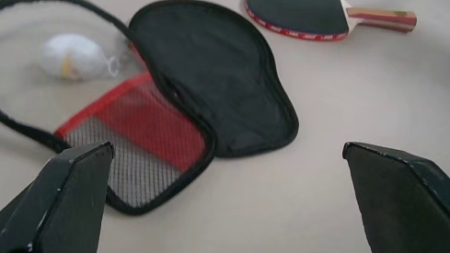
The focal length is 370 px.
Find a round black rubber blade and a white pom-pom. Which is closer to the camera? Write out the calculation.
Round black rubber blade: at (295, 6), depth: about 50.1 cm
White pom-pom: at (70, 56), depth: about 33.9 cm
Comparison: 33.9 < 50.1
Closer: white pom-pom
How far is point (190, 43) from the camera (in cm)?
41.1
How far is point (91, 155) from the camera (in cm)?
8.7
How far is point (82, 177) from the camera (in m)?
0.078
